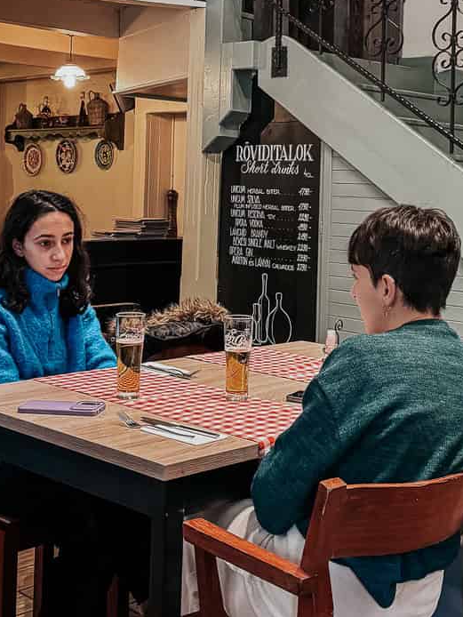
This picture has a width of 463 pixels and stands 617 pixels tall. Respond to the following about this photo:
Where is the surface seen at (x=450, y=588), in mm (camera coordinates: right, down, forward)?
(461, 578, 2171)

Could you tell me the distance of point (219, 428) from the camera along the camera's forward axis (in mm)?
2268

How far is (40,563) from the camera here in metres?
3.03

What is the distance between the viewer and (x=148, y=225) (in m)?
6.92

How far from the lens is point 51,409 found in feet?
7.73

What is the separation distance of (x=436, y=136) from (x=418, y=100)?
1.97ft

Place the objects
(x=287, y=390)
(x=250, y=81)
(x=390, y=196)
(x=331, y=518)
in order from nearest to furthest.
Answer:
(x=331, y=518)
(x=287, y=390)
(x=390, y=196)
(x=250, y=81)

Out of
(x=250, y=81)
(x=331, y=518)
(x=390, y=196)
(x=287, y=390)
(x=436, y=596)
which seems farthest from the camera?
(x=250, y=81)

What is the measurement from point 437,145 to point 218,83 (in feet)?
4.69

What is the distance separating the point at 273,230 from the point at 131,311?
2.80 m

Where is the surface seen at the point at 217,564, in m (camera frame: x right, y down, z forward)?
(-0.02, 0.49, 2.04)

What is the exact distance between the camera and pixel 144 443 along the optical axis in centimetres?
213

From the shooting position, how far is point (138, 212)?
972cm

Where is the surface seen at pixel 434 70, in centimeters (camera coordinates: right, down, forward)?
(122, -142, 575)

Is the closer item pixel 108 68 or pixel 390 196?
pixel 390 196

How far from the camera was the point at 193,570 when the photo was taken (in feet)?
7.04

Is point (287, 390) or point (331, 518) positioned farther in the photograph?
point (287, 390)

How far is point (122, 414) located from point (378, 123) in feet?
8.87

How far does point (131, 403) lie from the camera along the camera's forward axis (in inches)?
98.3

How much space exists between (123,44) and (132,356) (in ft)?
13.4

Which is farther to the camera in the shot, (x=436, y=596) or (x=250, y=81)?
(x=250, y=81)

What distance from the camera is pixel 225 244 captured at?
5.76 meters

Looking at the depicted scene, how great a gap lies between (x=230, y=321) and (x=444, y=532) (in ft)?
2.96
